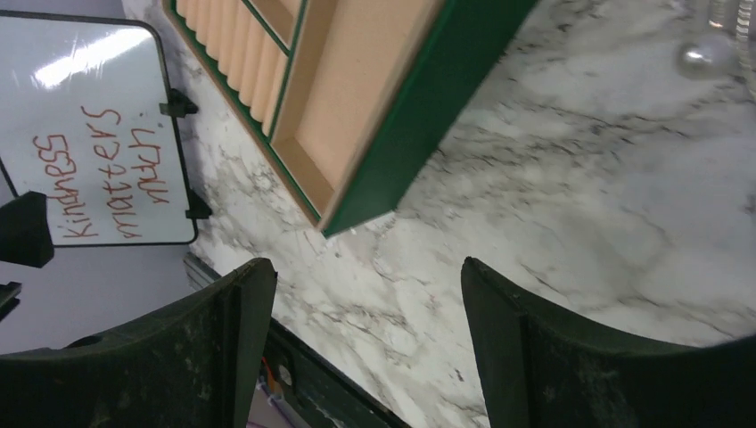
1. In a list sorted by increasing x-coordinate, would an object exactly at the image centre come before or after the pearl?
Before
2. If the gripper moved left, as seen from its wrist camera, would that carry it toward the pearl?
No
